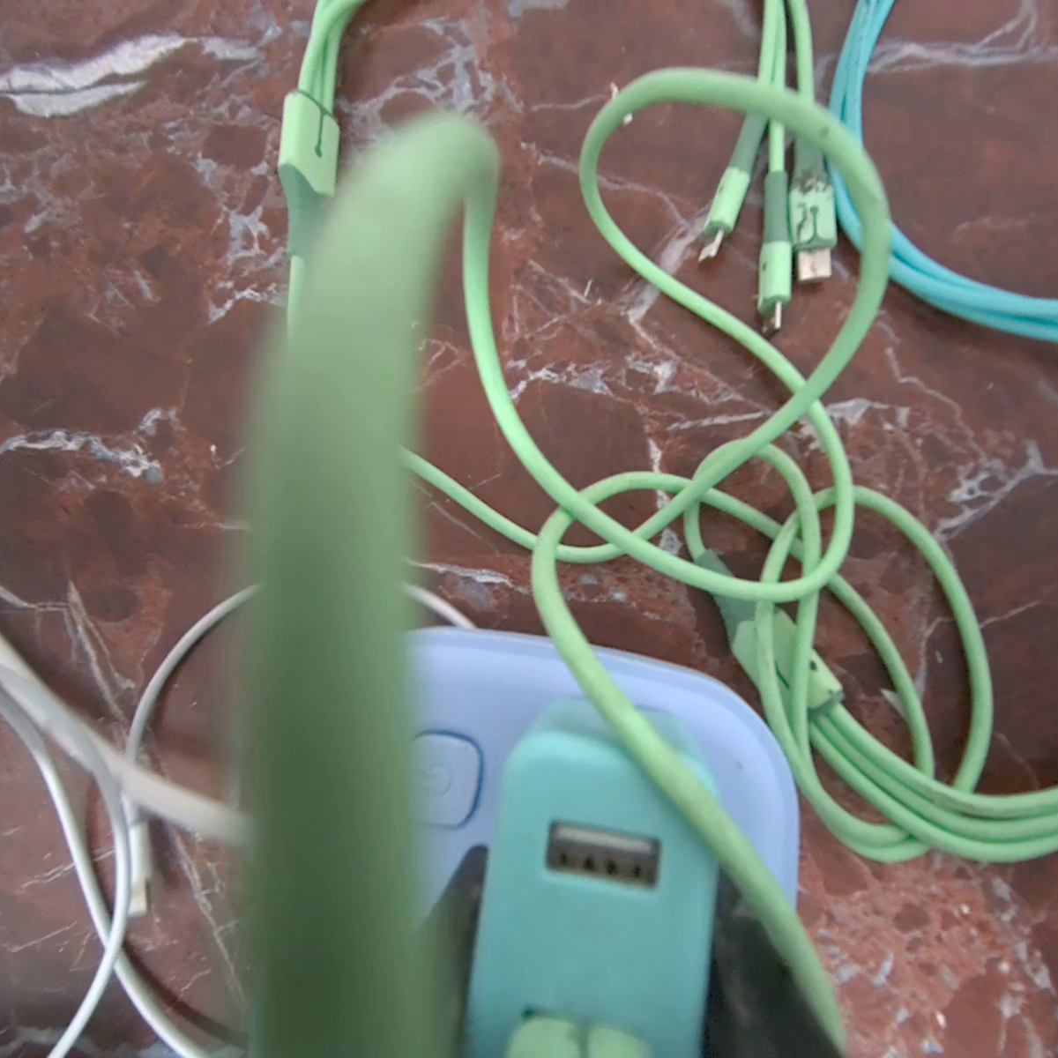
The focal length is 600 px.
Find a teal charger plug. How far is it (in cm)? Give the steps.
Pixel: (602, 868)
Endpoints: (485, 875), (715, 897)
Size in the image = √((715 − 485)² + (897 − 875)²) = 231 px
Physical size ≈ 2.6 cm
Distance = focal length × physical size / size in the image = 600 × 2.6 / 231 = 6.8 cm
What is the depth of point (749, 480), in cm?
14.6
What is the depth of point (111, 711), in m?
0.161
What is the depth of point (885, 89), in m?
0.153
